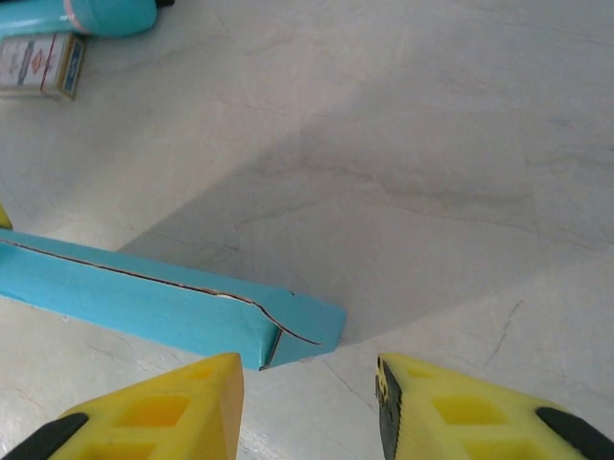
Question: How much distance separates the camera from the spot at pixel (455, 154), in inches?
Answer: Roughly 10.0 inches.

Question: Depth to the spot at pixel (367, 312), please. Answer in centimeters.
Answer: I'd estimate 24.9 centimeters.

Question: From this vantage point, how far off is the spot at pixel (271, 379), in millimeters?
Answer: Approximately 257 millimeters.

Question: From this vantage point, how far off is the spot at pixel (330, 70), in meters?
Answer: 0.291 meters, roughly.

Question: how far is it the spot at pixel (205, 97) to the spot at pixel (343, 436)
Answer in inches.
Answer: Estimated: 10.9 inches.

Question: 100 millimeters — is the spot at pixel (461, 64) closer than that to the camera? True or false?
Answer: False.

